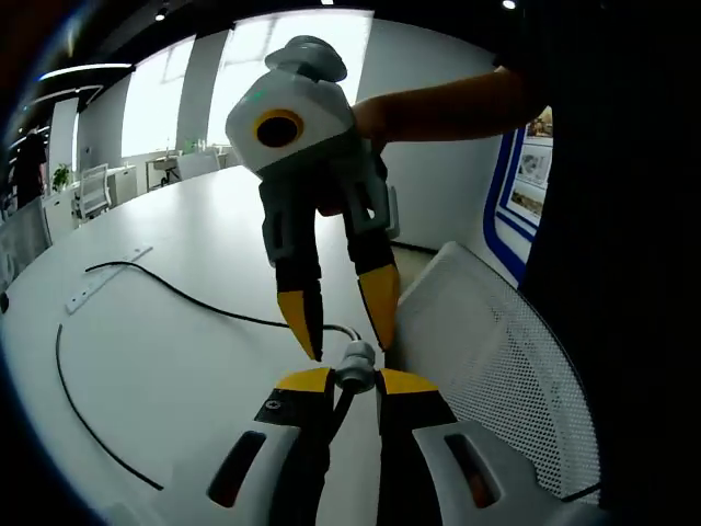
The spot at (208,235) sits 53.0cm from the camera.
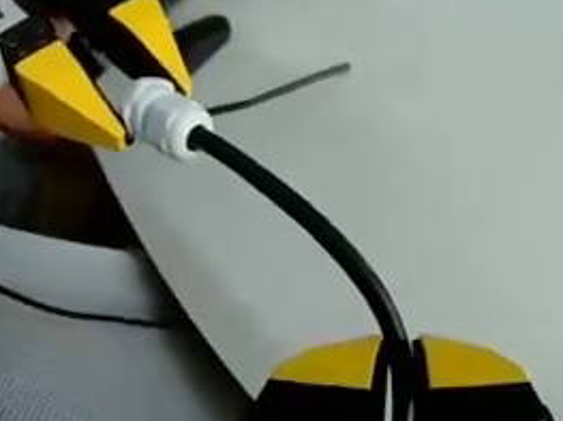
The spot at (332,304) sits 28.2cm from the camera.
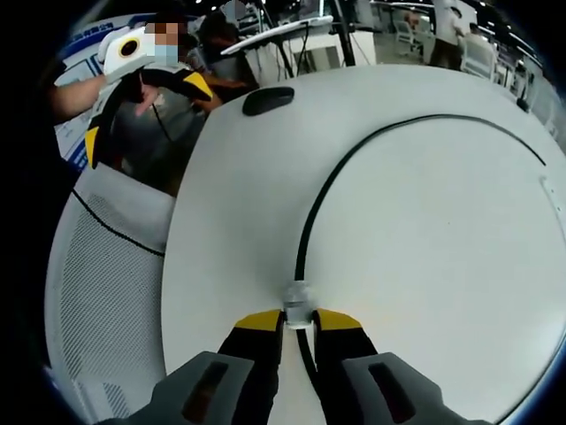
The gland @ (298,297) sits 11.4cm from the camera.
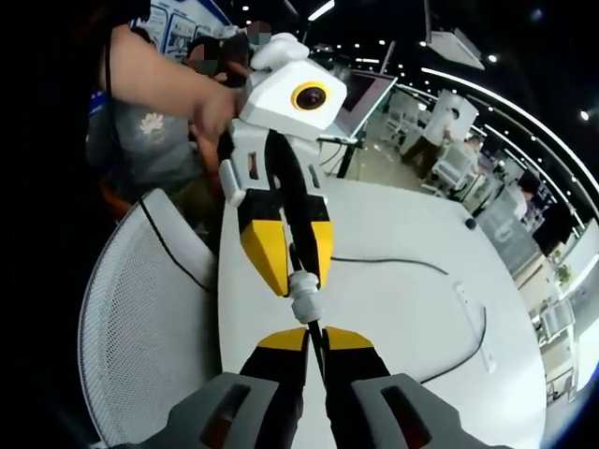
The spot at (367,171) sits 268.3cm from the camera.
